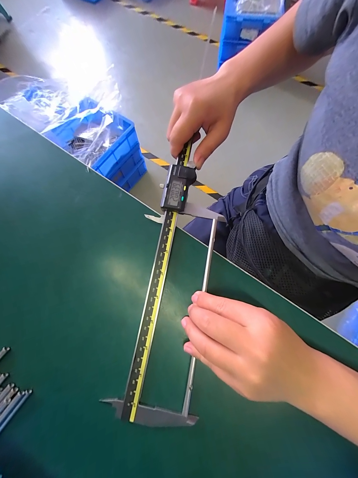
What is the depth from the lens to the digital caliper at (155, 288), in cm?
20.6
